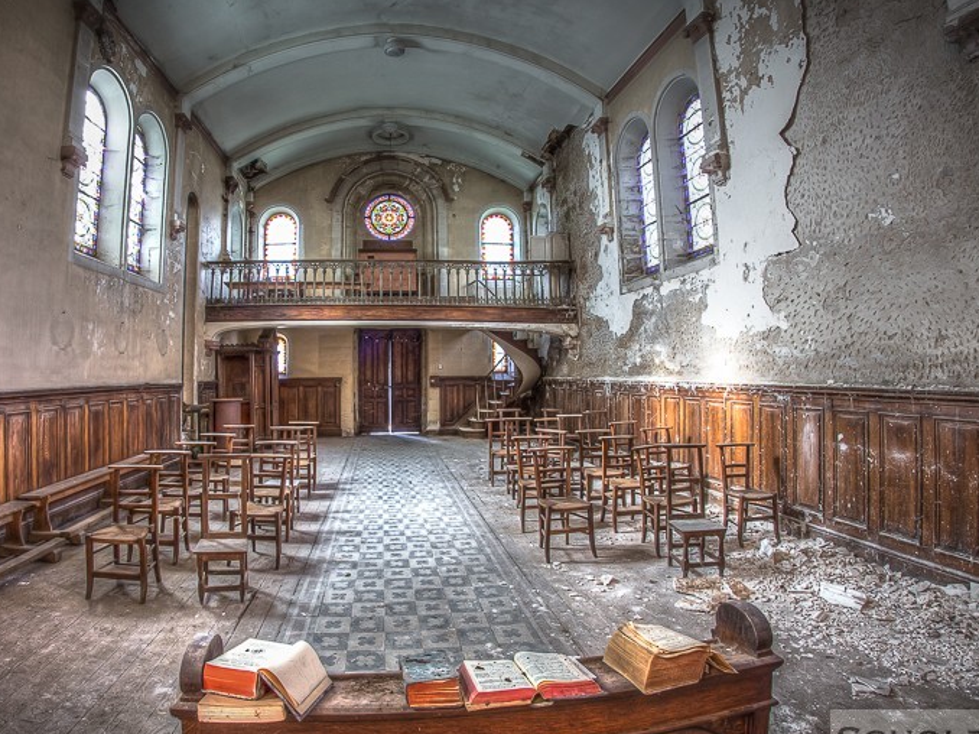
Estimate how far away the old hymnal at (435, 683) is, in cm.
163.3
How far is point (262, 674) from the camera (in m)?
1.591
